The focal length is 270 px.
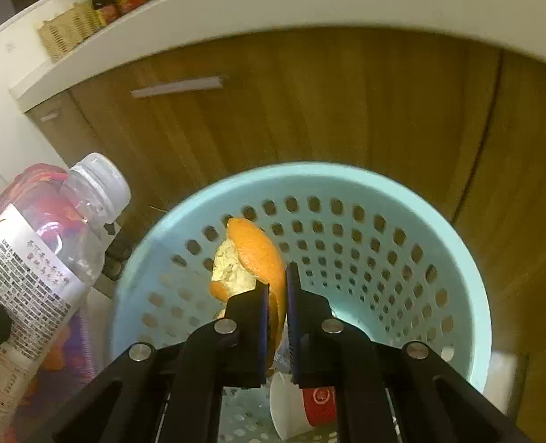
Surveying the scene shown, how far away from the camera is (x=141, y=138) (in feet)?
1.250

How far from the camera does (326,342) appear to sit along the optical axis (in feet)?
0.246

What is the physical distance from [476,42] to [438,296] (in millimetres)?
181

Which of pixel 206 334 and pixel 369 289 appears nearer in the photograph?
pixel 206 334

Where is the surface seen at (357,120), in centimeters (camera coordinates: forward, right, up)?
(21.4, 7.2, 8.5)

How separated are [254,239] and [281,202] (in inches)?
5.07

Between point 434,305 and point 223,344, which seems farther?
point 434,305

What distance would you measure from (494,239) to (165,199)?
0.554m

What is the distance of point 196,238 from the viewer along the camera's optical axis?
246mm

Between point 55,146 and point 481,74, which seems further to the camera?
point 55,146

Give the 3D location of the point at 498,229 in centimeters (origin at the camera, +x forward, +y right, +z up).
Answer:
(22.6, 24.6, -1.3)

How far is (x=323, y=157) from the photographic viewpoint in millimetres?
266

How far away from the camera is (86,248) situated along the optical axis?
0.183 metres

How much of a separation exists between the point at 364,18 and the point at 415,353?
176mm

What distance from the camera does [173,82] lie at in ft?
0.842

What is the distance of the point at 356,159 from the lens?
0.250 m

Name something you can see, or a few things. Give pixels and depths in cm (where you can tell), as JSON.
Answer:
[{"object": "red-and-white paper cup", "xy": [302, 408]}, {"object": "orange peel", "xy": [255, 261], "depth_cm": 11.4}, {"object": "pale-blue perforated waste basket", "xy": [449, 256], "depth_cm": 15.2}]

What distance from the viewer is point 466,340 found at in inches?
4.78
